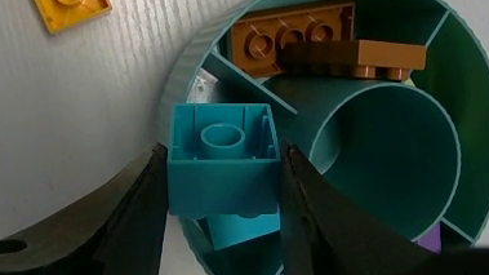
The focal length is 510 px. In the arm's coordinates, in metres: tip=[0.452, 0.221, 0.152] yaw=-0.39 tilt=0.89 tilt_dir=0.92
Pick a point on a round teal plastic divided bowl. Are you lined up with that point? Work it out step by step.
Round teal plastic divided bowl: at (413, 154)
Where the gripper would land if lowered straight down: (224, 154)
Error right in the image ≈ 0.092 m
Error up in the image ≈ -0.009 m
Image right, in the arm's axes = (cos(yaw), sin(yaw)) = (cos(-0.39), sin(-0.39)) = (0.925, -0.380)
Image up, in the arm's axes = (-sin(yaw), cos(yaw)) = (0.380, 0.925)
Move = error right × image right + error up × image up = 0.092 × (0.925, -0.380) + (-0.009) × (0.380, 0.925) = (0.082, -0.043) m
Goal = tip + move = (0.452, 0.221) + (0.082, -0.043) = (0.534, 0.178) m
Distance to move = √(0.082² + (-0.043)²) = 0.093 m
Lined up (within 0.02 m)? 0.093 ≥ 0.02, so no
